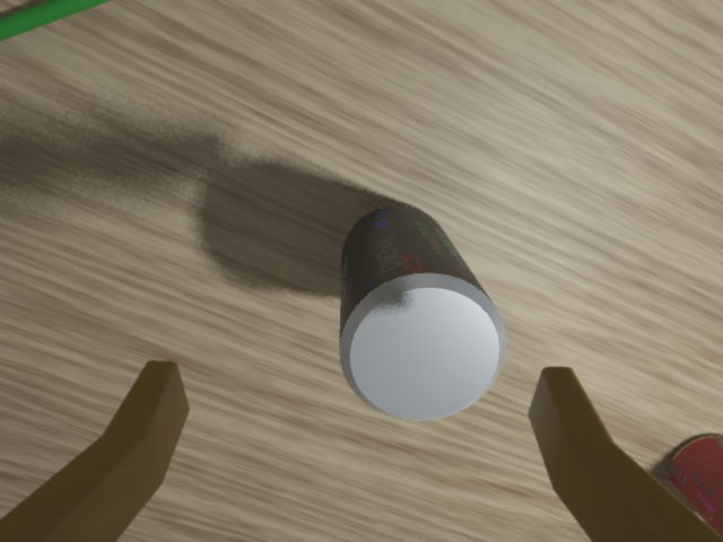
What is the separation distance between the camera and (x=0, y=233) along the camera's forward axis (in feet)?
0.957

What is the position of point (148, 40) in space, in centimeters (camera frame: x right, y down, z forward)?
(-11.2, -12.1, 25.8)

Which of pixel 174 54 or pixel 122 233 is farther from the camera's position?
pixel 122 233

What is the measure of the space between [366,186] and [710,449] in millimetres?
304

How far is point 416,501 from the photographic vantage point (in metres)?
0.374

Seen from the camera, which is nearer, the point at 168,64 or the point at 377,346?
the point at 377,346

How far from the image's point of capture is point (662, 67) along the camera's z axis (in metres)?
0.270

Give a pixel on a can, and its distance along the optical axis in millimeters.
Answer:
(415, 318), 184 millimeters

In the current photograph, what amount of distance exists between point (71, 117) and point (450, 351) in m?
0.240

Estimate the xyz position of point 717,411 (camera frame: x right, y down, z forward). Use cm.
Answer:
(25.6, 10.1, 35.3)

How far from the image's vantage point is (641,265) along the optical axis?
31.1 cm

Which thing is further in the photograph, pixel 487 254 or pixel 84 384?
pixel 84 384

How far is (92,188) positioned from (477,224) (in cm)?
22.8

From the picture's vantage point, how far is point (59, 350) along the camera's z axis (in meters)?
0.320

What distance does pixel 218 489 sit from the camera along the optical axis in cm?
36.4

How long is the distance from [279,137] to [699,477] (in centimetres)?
35.8

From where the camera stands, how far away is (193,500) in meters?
0.367

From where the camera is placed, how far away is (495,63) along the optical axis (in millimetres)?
267
